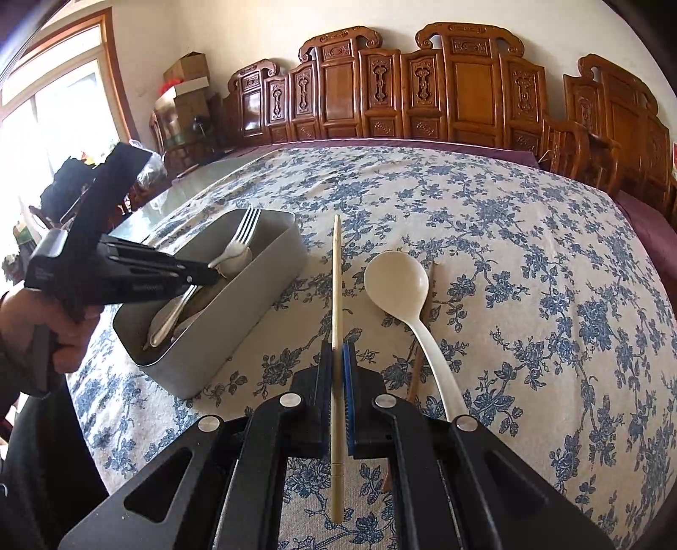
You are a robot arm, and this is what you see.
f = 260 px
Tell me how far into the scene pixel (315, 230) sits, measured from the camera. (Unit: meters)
roughly 0.333m
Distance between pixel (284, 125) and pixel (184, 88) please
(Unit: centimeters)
roughly 94.7cm
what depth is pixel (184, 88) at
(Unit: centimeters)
roughly 127.5cm
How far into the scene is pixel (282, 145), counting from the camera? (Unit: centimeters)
roughly 138.5cm
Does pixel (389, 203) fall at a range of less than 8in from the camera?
no
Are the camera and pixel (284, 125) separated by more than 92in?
no
